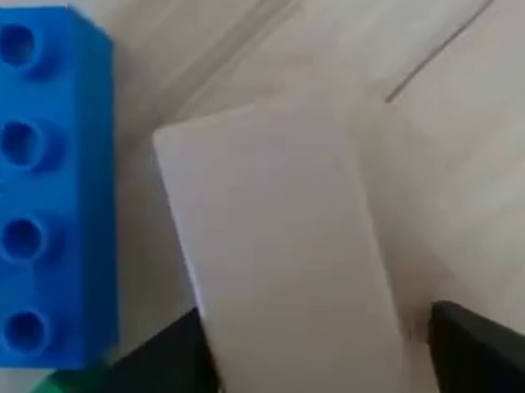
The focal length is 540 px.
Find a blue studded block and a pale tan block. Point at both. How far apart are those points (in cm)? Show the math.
Blue studded block: at (7, 187), depth ≈ 8.9 cm
Pale tan block: at (296, 278), depth ≈ 8.5 cm
Offset in the image plane ≈ 5.0 cm
Depth offset = 8.9 - 8.5 = 0.4 cm
Straight-line distance = √(offset in the image plane² + depth offset²) = √(5.0² + 0.4²) = 5.0 cm
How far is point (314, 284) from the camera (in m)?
0.085
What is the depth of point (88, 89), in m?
0.094
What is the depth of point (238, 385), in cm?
8.7
